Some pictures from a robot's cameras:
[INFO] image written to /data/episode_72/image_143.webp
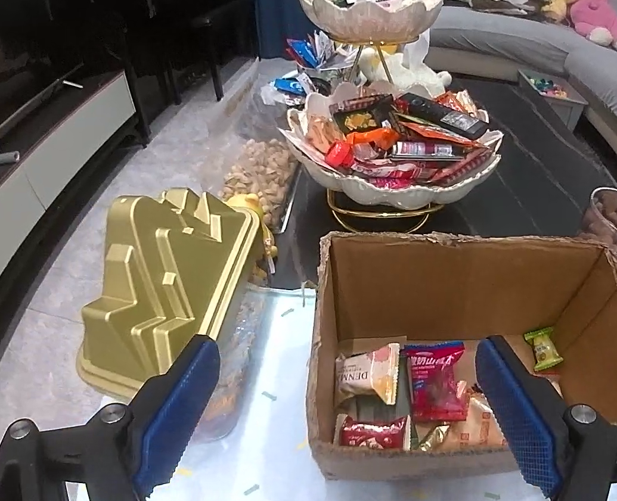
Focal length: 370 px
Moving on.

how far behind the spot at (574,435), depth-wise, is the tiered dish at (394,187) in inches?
I'd say 12.6 in.
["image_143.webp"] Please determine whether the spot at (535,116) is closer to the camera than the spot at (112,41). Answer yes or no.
yes
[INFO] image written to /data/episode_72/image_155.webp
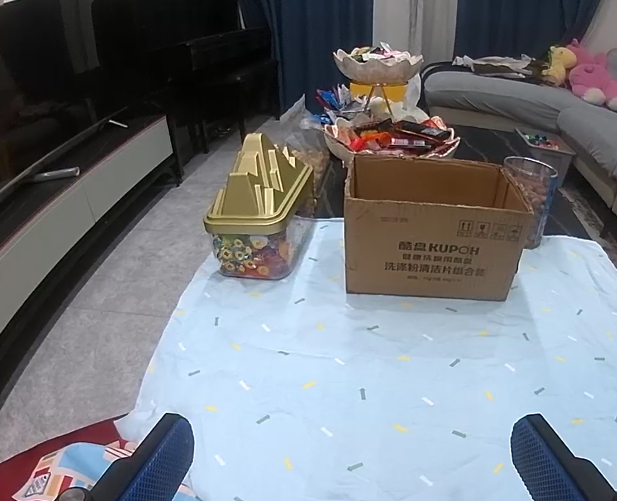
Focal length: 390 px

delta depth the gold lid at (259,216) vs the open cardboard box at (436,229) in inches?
Estimated 3.0 in.
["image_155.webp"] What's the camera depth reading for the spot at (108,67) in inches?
The spot at (108,67) sits about 64.5 in away.
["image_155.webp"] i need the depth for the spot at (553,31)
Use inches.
About 82.5 in from the camera.
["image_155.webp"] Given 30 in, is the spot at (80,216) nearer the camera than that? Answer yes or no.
no
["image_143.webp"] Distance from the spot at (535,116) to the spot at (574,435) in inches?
Best guess: 33.6 in.
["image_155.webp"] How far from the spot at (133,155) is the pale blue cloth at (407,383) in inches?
It's about 61.1 in.
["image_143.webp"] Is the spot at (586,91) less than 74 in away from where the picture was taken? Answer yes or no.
yes
